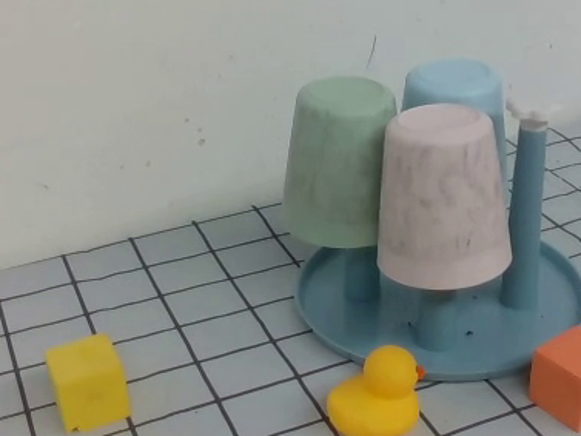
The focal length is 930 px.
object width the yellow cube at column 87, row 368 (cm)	4
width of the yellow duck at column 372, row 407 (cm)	5
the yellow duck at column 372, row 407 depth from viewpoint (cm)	49
